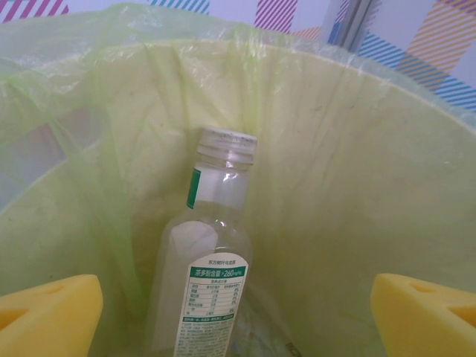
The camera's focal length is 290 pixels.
Input: how far is the white-capped bottle in front of gripper along the direction its pointing
Output: 2.8 inches
Input: lateral delta fingertips to the white-capped bottle
Output: left: 0.7 inches
